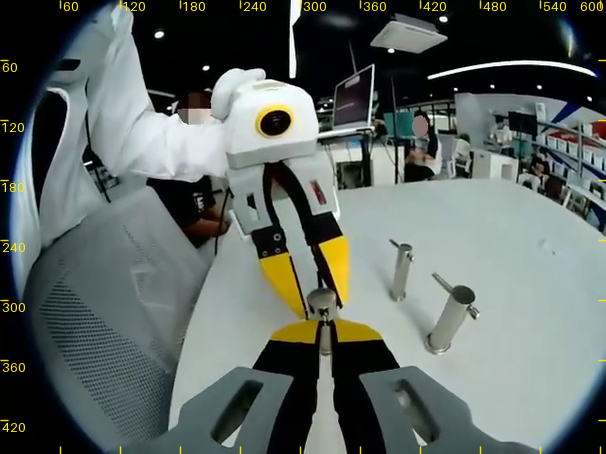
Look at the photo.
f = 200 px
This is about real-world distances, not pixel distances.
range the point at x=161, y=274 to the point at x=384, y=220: 37.9 cm
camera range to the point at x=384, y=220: 36.3 cm
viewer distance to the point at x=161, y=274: 20.5 cm
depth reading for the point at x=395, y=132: 159.0 cm
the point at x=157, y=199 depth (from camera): 22.5 cm
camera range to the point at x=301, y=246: 31.5 cm
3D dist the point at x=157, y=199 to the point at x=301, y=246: 24.1 cm
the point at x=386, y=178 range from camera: 203.3 cm
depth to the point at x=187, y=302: 22.3 cm
